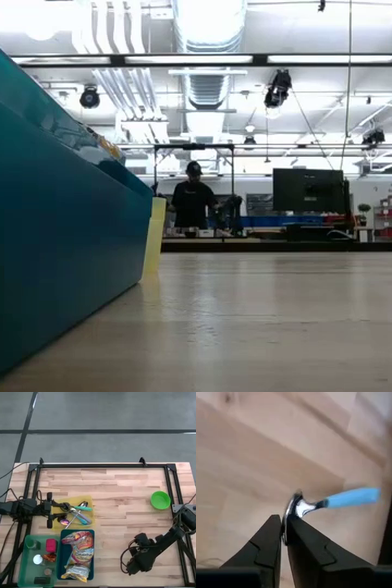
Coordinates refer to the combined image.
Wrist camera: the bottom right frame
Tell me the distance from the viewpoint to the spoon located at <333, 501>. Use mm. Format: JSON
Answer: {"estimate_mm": 197}
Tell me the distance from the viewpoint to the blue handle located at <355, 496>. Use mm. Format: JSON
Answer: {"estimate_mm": 213}
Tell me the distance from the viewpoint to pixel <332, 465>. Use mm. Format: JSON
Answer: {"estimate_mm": 203}
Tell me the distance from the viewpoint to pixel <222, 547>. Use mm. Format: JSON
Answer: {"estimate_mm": 140}
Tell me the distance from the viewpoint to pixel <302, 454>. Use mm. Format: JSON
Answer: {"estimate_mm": 180}
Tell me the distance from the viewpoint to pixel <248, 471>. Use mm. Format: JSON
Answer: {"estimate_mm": 150}
